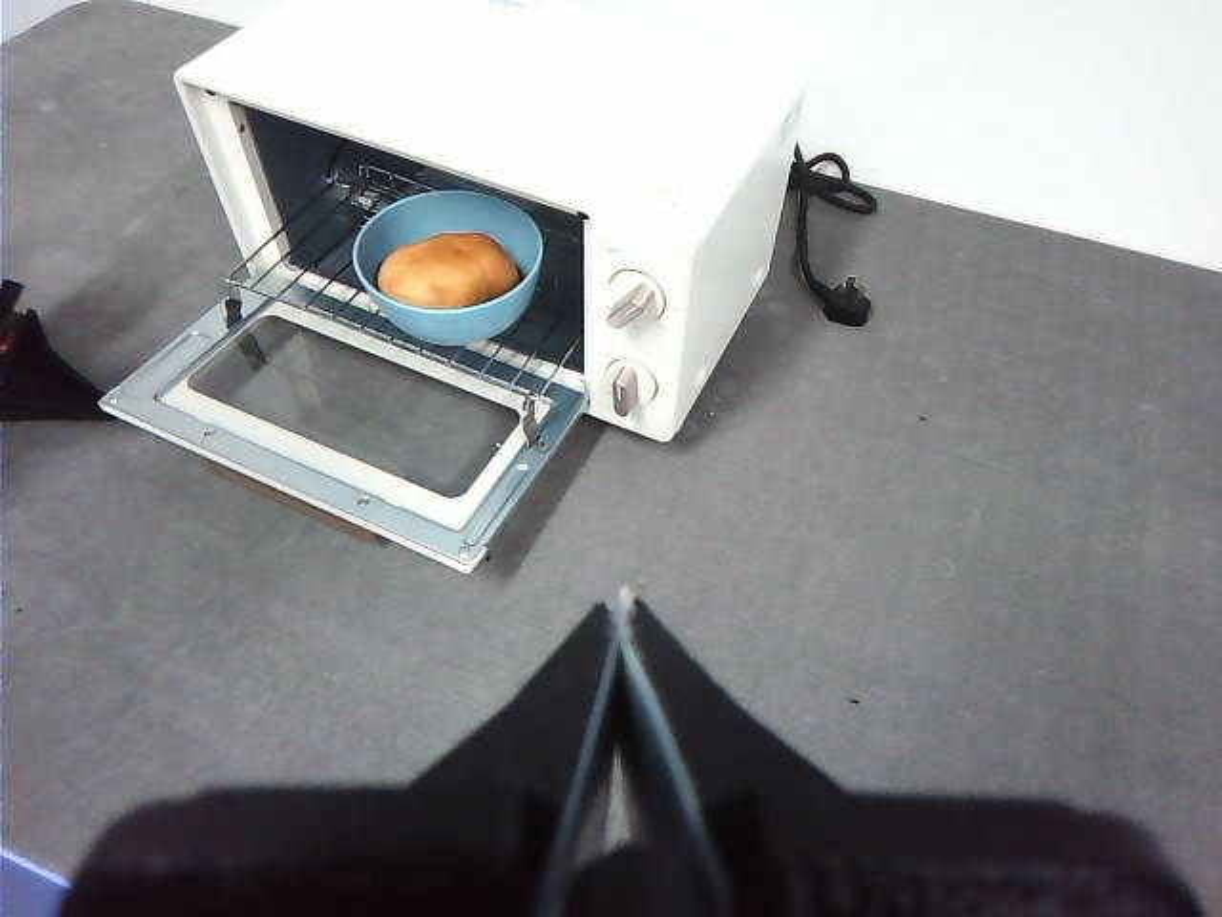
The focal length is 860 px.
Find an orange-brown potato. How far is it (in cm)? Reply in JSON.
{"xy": [449, 272], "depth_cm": 53.2}
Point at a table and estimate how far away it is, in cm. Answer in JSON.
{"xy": [919, 518], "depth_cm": 60.4}
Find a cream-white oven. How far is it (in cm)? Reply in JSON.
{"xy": [552, 144], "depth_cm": 50.6}
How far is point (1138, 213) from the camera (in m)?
0.781
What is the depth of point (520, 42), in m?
0.577
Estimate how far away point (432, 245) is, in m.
0.543
